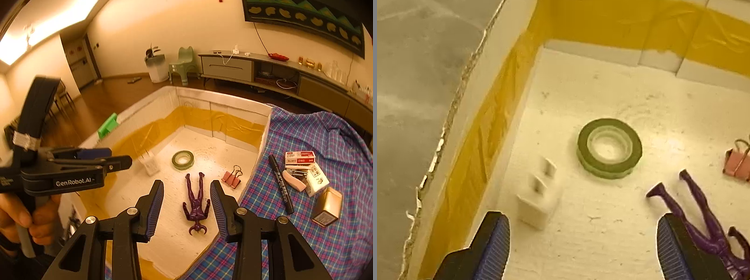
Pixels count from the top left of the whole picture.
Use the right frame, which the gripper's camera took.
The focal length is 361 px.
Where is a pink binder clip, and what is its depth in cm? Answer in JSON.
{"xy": [747, 161], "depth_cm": 26.5}
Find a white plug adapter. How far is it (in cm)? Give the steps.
Location: (537, 199)
Endpoints: (528, 185), (558, 203)
Size in pixels = √((558 − 528)² + (203 − 185)²) = 35 px
Real size ≈ 2.1 cm
Distance = focal length × real size ÷ size in pixels = 361 × 2.1 ÷ 35 = 21.7 cm
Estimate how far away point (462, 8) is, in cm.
35.3
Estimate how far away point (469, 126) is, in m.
0.155
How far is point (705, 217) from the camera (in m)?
0.241
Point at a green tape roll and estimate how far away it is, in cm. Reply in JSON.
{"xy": [610, 145], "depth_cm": 26.7}
